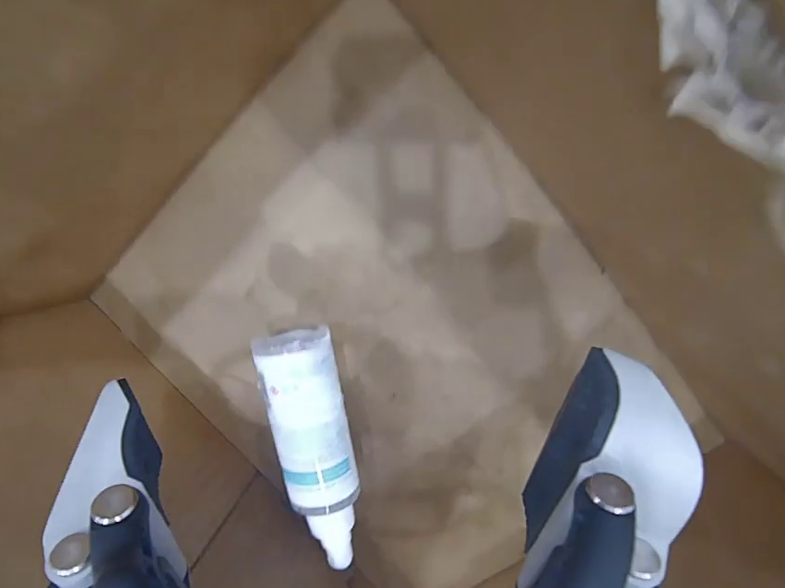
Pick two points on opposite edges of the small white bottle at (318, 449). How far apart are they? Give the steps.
Physical size ≈ 3.7 cm
Edge pixels: (278, 459), (351, 442)
Size in pixels = √((351 - 278)² + (459 - 442)²) = 75 px
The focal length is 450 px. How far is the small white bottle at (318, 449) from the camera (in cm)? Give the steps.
Depth = focal length · physical size / size in pixels = 450 · 3.7 / 75 = 22.2 cm
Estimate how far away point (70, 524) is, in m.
0.091
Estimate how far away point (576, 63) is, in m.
0.108
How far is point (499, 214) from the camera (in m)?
0.218
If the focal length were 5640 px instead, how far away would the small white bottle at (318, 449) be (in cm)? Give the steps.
Depth = focal length · physical size / size in pixels = 5640 · 3.7 / 75 = 278.2 cm
